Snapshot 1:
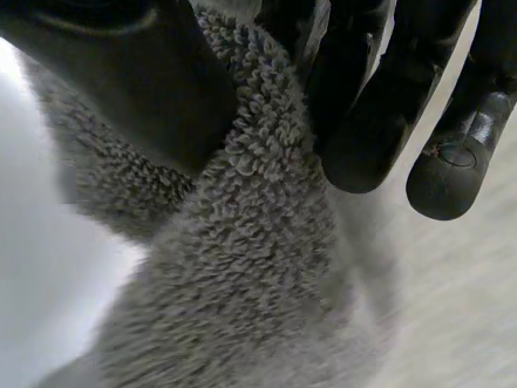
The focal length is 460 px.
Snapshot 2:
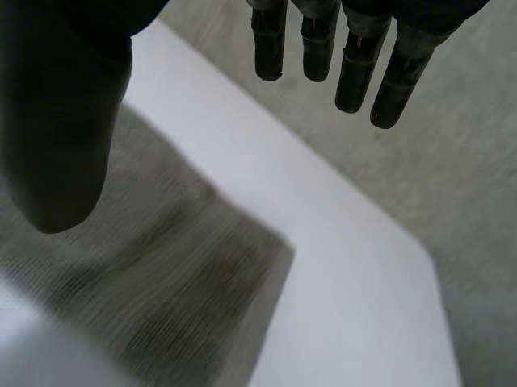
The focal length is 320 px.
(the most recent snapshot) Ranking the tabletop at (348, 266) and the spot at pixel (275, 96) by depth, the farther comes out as the spot at pixel (275, 96).
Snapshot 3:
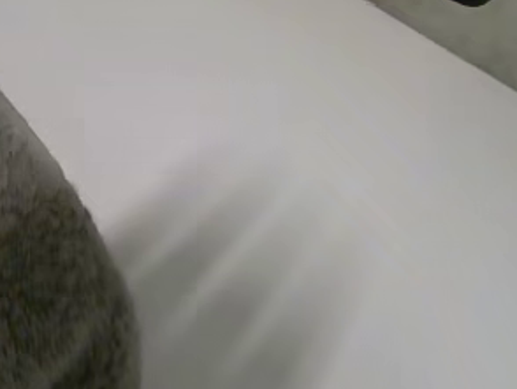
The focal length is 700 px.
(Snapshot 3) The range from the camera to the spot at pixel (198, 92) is 448 mm.
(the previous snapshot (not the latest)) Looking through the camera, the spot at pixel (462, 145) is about 563 mm away.
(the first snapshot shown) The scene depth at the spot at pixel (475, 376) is 546 mm.
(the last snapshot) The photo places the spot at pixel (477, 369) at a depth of 391 mm.
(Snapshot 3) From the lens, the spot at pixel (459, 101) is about 594 mm away.
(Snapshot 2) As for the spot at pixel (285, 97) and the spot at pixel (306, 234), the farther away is the spot at pixel (285, 97).
